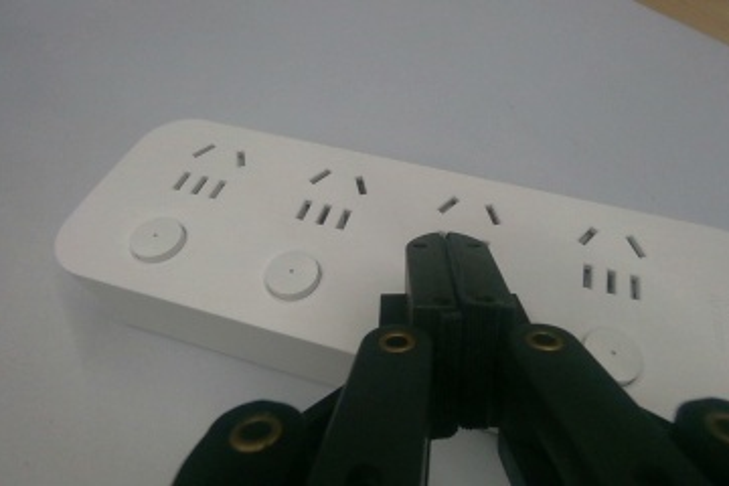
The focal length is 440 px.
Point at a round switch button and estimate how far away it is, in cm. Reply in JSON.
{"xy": [156, 239], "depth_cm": 12.5}
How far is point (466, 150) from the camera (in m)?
0.194
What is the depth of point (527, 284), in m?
0.119
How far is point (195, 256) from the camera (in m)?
0.124
